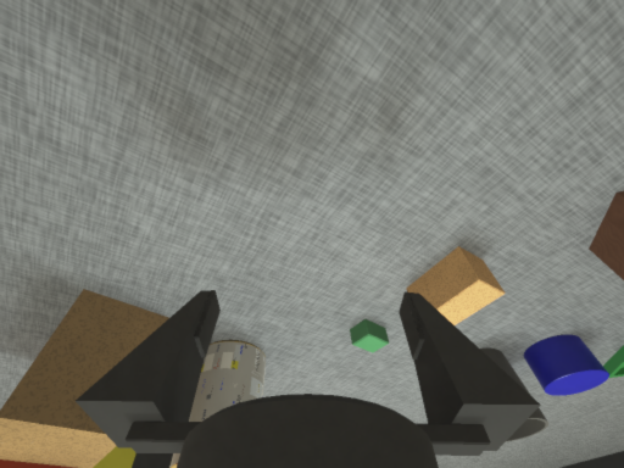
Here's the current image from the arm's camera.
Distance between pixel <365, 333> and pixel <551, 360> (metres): 0.222
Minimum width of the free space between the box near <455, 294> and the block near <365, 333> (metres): 0.056
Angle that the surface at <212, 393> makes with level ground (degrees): 90
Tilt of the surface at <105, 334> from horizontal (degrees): 90
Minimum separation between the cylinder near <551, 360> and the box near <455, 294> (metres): 0.177
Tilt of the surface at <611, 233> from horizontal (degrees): 90
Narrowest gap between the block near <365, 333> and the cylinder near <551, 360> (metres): 0.191
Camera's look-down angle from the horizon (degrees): 50
